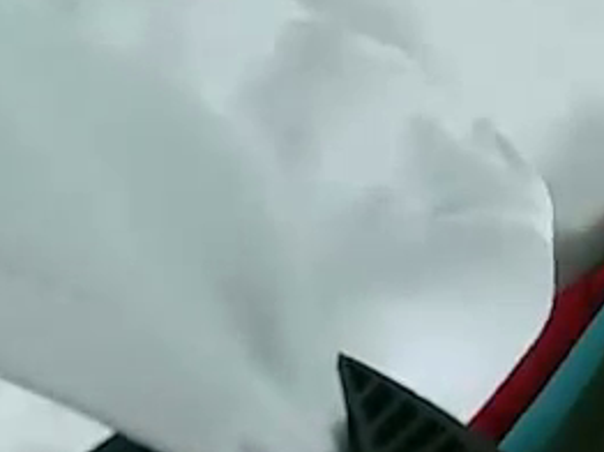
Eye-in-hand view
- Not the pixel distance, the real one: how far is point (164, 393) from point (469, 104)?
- 176 mm
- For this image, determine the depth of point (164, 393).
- 122 mm
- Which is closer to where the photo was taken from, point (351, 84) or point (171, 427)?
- point (171, 427)
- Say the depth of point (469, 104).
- 279 mm
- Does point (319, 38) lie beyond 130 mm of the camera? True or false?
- true
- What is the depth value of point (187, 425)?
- 118 mm
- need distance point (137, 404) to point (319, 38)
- 155 mm
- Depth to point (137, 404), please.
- 121 mm
